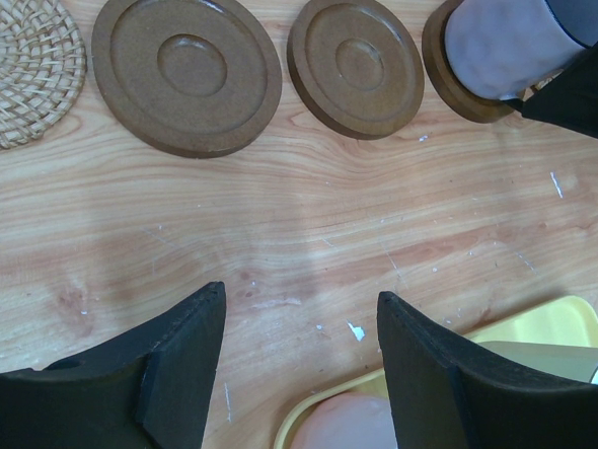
Where is the yellow tray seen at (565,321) left-right relative to the gripper fingers, and how far?
a) left by 22.7 cm b) right by 22.7 cm
Answer: b
